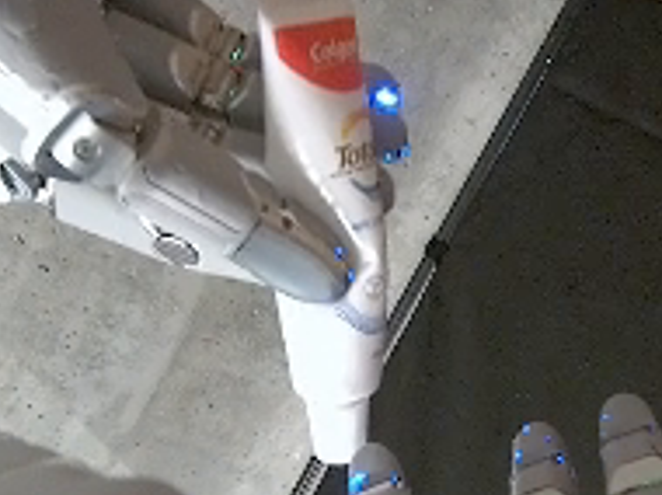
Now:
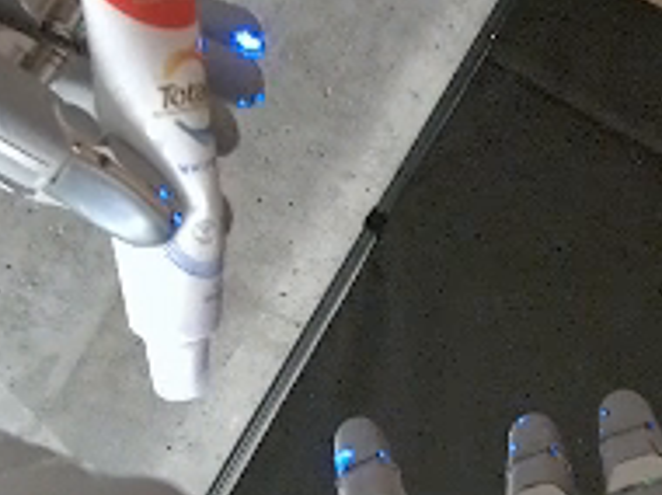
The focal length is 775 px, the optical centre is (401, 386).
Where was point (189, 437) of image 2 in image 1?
[256, 467]
